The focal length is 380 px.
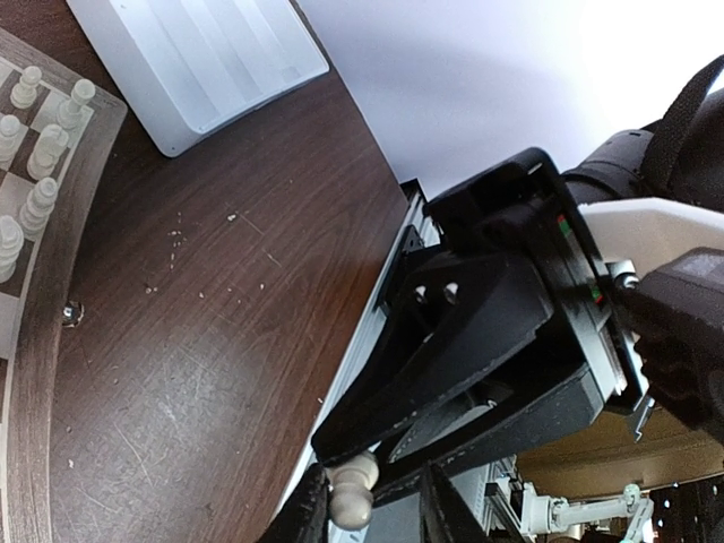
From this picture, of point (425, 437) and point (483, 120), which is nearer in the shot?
point (425, 437)

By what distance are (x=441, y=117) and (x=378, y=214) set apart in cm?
21.9

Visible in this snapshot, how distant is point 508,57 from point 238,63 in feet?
1.360

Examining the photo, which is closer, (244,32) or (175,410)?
(175,410)

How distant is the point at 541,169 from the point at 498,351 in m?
0.053

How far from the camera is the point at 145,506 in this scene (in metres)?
0.177

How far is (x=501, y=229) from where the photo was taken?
9.9 cm

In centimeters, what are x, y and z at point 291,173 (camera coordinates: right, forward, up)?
(-8.6, 38.7, 11.6)

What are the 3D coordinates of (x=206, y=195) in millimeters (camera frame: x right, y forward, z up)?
(-134, 282, 71)

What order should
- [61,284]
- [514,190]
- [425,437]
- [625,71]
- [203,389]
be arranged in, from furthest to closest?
[625,71]
[203,389]
[61,284]
[425,437]
[514,190]

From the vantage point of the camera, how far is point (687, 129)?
0.098 m

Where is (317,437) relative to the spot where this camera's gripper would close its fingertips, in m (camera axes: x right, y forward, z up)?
(-0.018, 0.014, 0.007)

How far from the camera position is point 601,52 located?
17.81 inches

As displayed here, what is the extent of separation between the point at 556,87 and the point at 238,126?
1.612 ft

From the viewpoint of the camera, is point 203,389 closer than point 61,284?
No

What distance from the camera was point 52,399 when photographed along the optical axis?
150 mm

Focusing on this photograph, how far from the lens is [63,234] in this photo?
157 millimetres

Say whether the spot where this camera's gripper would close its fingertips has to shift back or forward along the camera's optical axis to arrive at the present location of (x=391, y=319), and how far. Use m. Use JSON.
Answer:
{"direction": "forward", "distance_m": 0.042}

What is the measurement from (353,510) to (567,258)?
89mm

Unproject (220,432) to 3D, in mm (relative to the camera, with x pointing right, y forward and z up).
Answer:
(-109, 243, -107)

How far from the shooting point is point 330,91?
507 mm

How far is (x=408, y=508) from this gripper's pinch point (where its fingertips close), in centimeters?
40.1

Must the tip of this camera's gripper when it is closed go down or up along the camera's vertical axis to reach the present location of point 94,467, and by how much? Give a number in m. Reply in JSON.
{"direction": "down", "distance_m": 0.052}

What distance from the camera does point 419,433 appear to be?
5.00 inches

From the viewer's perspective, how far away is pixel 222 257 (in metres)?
0.286

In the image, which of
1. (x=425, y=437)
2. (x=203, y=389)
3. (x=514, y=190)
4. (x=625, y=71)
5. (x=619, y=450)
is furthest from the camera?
(x=619, y=450)

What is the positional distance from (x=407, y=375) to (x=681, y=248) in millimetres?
79
